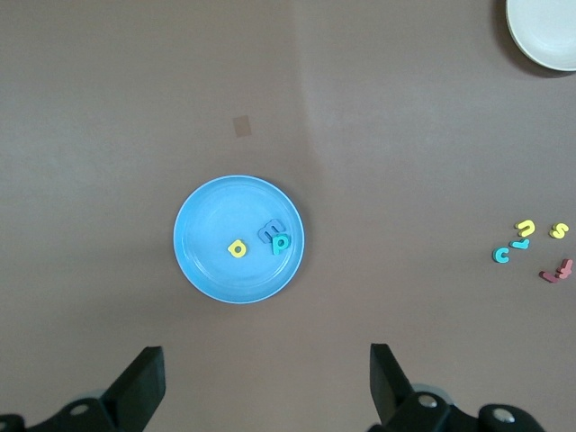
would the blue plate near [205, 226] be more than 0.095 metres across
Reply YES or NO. YES.
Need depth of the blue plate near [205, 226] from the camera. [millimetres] Roughly 543 millimetres.
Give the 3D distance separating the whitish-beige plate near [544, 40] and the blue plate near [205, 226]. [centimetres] Estimated: 58.2 centimetres.
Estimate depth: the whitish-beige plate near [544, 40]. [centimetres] The depth is 51.5 centimetres.
